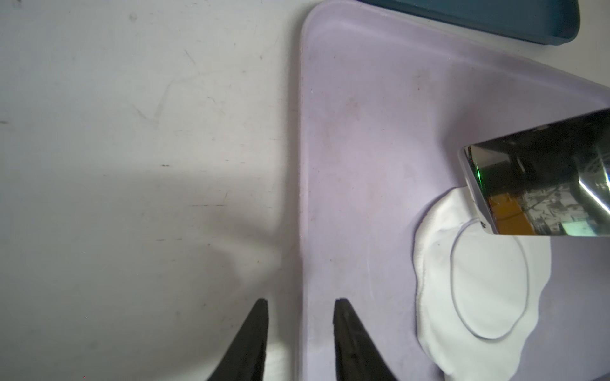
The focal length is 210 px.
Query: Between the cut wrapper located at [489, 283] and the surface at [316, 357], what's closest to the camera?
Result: the surface at [316, 357]
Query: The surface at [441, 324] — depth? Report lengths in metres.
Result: 0.139 metres
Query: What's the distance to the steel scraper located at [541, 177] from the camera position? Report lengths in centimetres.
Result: 12.3 centimetres
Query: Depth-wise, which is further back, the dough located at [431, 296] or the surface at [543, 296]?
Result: the surface at [543, 296]
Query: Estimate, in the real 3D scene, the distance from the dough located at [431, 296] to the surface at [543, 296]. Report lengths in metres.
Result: 0.120 metres
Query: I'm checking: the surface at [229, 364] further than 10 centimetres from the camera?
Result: no
